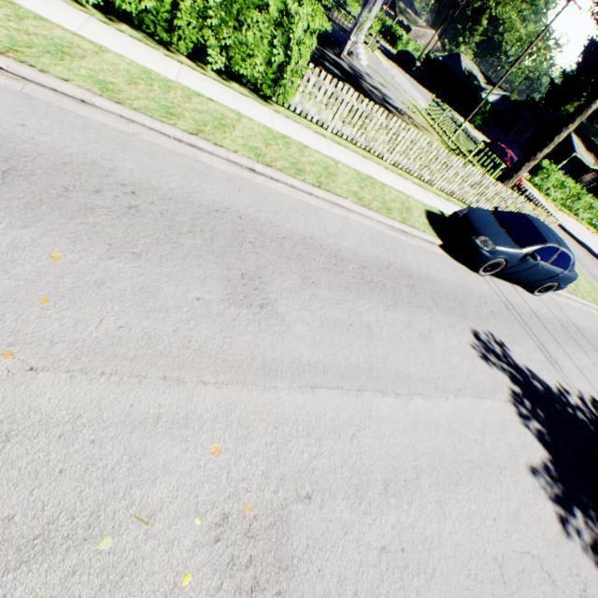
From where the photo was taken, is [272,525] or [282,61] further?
[282,61]

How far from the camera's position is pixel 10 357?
7.77 ft

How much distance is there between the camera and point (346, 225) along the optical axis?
6445mm

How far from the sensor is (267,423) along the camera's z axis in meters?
3.06

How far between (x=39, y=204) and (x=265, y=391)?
3.21 metres

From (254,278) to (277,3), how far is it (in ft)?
22.8

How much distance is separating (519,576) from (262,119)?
363 inches

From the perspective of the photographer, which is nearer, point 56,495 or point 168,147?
point 56,495

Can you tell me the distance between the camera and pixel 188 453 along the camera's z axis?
2570 millimetres

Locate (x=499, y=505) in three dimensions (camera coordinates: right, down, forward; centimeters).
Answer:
(262, 270, 391)

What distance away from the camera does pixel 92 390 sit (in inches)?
98.5

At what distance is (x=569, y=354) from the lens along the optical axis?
27.3 ft

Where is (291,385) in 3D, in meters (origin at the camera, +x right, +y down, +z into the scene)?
(-0.08, 1.00, 3.46)

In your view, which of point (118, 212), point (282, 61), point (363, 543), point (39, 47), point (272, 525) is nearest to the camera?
point (272, 525)

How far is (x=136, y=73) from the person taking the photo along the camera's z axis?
225 inches

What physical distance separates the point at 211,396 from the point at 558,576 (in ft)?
15.8

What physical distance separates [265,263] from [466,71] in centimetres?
7203

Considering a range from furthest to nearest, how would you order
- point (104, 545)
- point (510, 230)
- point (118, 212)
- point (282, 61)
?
point (510, 230)
point (282, 61)
point (118, 212)
point (104, 545)

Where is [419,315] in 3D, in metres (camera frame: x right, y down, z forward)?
(2.29, 0.31, 5.71)

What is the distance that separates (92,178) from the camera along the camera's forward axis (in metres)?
3.84

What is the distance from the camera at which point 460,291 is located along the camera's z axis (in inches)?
287

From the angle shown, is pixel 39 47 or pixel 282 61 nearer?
pixel 39 47

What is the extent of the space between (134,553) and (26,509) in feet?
2.47
